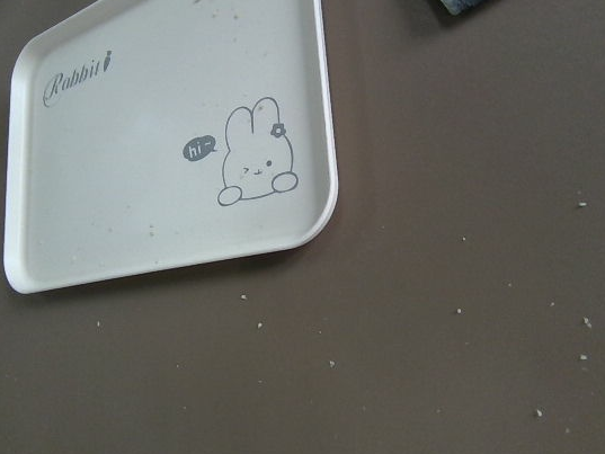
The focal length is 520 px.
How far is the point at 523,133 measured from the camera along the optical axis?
245mm

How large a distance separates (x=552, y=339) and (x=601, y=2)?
154 millimetres

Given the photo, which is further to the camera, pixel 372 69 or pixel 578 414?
pixel 372 69

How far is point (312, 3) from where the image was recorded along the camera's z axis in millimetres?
306

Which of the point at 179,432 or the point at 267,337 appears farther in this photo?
the point at 179,432

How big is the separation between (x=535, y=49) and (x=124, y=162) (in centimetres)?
28.3

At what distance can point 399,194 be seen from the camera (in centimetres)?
27.3

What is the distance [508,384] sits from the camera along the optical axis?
235 mm

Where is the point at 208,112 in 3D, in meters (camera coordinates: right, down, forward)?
(-0.063, -0.077, 0.348)

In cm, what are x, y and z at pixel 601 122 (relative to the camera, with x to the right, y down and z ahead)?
(13.2, -4.6, 22.9)

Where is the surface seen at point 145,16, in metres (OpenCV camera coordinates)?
(-0.120, -0.161, 0.395)

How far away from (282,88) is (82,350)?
9.46 inches

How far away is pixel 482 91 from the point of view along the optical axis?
25.7 cm

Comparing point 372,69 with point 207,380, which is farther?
point 207,380

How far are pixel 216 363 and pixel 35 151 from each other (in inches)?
10.37

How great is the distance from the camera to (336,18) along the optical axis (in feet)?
1.007

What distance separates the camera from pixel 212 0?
36.1 cm

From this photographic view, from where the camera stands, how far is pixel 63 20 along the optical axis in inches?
17.05

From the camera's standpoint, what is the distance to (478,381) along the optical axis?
0.242 metres

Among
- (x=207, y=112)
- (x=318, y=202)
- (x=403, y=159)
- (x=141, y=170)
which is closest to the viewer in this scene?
(x=403, y=159)

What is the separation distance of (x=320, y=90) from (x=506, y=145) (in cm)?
10.7

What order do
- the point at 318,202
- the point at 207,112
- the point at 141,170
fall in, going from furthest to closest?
the point at 141,170
the point at 207,112
the point at 318,202

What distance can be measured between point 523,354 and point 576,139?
100 mm
